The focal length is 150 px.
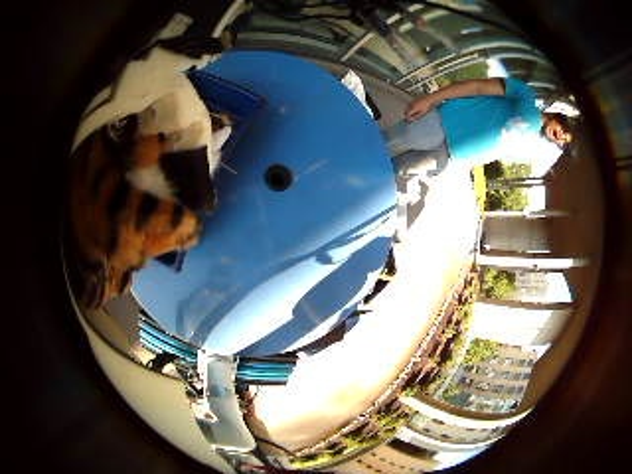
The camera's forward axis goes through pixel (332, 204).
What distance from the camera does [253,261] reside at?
33.5 cm

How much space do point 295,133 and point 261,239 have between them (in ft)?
1.032

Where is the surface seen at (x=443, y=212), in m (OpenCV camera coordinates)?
(2.857, -0.183, 3.171)

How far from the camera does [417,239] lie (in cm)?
234.0

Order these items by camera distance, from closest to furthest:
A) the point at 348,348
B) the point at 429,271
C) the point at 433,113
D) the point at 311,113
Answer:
the point at 311,113, the point at 433,113, the point at 348,348, the point at 429,271

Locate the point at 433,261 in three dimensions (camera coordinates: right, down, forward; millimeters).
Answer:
(2234, 906, 2736)

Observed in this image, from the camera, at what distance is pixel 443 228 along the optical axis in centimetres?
313.0

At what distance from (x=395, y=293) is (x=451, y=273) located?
11.000ft

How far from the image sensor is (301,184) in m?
0.406

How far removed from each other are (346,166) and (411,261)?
2308mm

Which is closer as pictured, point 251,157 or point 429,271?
point 251,157

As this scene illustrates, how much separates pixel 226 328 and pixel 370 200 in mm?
625

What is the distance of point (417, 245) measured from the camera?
7.614ft

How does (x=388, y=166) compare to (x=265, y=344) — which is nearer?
(x=265, y=344)

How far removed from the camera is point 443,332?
3284 millimetres

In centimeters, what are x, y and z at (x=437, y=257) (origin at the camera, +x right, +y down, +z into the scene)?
(247.8, 87.7, 290.0)

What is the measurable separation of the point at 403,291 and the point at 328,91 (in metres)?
2.544

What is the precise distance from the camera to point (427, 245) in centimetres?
255.3

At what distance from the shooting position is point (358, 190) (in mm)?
524

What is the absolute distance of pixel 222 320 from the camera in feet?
0.910

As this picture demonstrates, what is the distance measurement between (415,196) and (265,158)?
2.441 m

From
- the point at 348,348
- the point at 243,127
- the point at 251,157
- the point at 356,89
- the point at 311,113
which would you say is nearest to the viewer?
the point at 243,127

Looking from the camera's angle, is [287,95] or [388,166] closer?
[287,95]
